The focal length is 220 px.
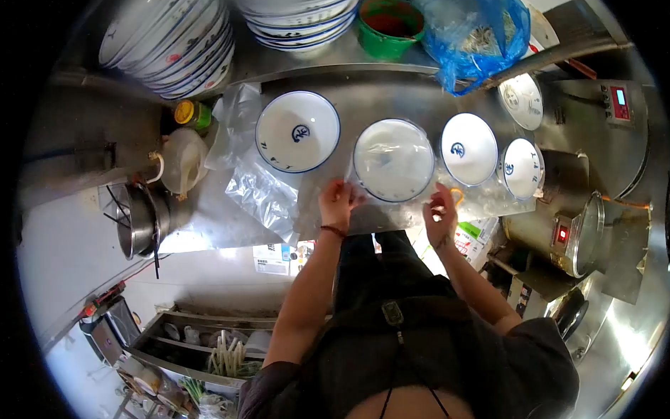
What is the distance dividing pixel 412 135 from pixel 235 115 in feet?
1.336

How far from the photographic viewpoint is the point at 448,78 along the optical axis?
0.320 m

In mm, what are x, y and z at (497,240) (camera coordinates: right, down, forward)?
(1323, 242, 1420)

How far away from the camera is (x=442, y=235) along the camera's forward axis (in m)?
0.393

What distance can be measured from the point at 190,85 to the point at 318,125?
0.975 ft

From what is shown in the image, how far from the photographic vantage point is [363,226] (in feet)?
1.830

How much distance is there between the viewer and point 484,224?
139.1cm

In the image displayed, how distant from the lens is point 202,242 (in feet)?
1.875

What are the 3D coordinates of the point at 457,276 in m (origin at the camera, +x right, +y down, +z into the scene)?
(0.239, 0.130, 0.366)

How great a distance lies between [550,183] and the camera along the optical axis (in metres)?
0.929

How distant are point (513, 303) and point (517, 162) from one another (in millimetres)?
1094

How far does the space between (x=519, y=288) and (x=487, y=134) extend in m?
1.112

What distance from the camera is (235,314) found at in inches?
60.12

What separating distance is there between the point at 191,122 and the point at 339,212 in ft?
1.454

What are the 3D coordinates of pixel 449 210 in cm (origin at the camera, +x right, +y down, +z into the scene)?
(22.9, 0.0, 39.7)

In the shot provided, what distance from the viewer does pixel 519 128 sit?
1.662 ft

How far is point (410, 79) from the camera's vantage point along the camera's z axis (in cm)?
52.9

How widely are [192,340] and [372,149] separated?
1953mm
